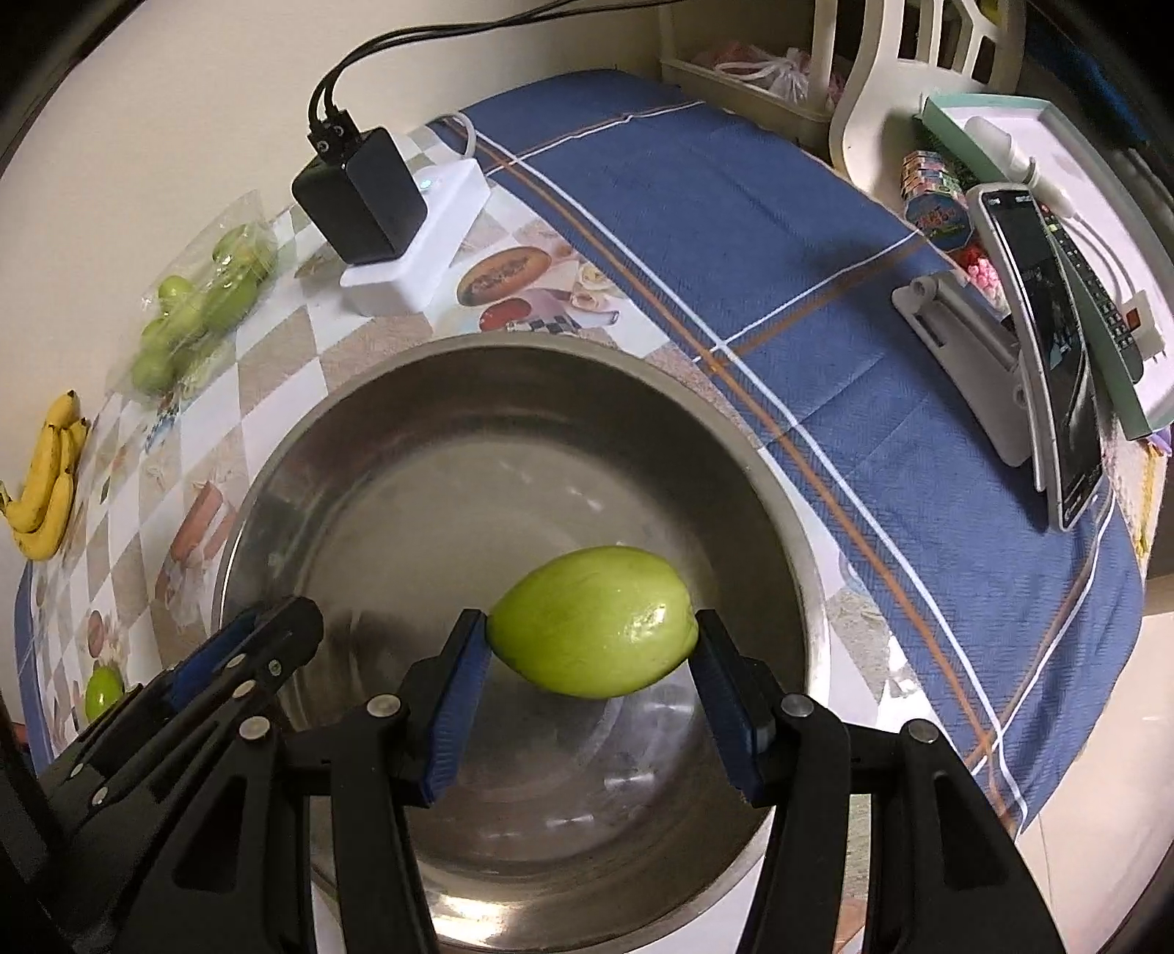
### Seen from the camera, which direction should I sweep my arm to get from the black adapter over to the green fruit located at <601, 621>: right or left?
right

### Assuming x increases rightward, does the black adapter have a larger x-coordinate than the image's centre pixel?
no

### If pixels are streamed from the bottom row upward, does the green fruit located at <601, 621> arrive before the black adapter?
yes

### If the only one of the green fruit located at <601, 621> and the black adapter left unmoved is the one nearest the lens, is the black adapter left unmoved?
no

